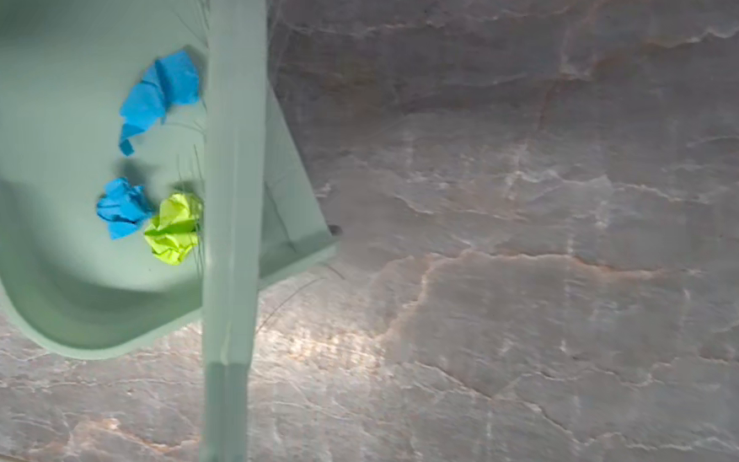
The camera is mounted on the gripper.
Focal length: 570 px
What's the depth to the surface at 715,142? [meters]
About 0.235 meters from the camera.

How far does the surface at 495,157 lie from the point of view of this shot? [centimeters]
It's about 23.1 centimeters away.

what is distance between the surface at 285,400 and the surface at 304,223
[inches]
About 3.0 inches, straight-line.

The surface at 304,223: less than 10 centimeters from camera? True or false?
false

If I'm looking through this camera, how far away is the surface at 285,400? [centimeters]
24.6 centimeters.

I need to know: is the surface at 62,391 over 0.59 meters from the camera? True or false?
false

